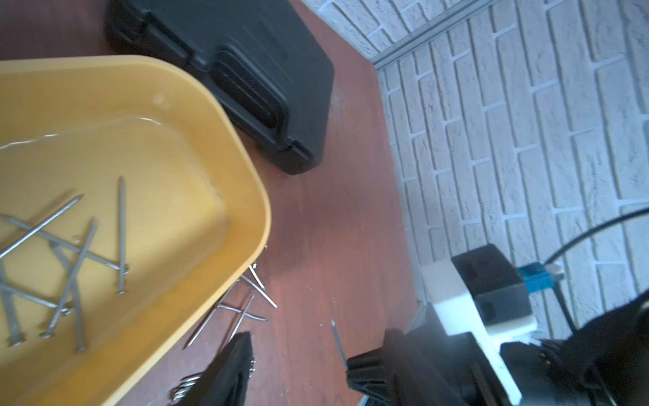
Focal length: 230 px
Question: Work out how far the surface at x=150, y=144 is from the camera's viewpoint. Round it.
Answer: 21 cm

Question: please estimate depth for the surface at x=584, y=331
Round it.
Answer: 16 cm

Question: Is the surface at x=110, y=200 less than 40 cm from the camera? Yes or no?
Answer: Yes

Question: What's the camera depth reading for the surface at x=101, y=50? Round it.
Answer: 19 cm

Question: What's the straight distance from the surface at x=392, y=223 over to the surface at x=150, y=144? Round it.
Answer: 54 cm

